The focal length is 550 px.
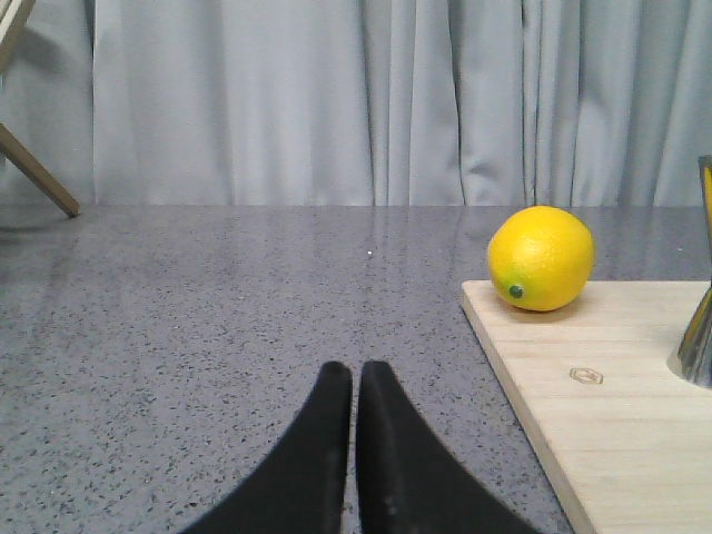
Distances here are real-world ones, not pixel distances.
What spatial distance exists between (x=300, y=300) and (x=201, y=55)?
395 millimetres

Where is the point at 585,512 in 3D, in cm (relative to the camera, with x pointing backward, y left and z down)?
(-20.7, -8.6, 10.0)

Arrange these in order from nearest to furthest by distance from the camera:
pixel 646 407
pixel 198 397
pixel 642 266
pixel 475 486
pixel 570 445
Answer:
pixel 475 486 → pixel 570 445 → pixel 646 407 → pixel 198 397 → pixel 642 266

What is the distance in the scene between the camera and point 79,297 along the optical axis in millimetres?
440

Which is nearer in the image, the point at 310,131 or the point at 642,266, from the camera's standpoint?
the point at 642,266

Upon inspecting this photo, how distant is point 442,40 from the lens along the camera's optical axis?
0.677 metres

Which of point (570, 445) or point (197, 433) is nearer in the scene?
point (570, 445)

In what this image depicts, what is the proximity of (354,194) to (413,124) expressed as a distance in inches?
4.73

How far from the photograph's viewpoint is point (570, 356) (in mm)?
316

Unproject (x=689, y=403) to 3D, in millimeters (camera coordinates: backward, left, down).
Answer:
(-275, -165, 79)

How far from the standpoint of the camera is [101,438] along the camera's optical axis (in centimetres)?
27.3

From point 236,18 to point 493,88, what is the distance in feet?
1.082

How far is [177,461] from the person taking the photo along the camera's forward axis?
0.257 metres

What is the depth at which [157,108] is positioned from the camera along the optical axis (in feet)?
2.269

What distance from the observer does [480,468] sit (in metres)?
0.254

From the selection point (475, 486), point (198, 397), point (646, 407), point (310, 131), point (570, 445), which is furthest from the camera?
point (310, 131)

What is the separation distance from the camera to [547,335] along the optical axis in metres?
0.341

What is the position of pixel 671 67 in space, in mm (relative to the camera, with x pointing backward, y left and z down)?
(-703, -399, -225)

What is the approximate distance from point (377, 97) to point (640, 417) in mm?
536

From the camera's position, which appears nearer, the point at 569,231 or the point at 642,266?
the point at 569,231

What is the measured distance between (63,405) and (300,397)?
12.7 cm

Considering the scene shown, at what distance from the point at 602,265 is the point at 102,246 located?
493 millimetres

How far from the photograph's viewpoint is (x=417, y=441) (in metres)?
0.080
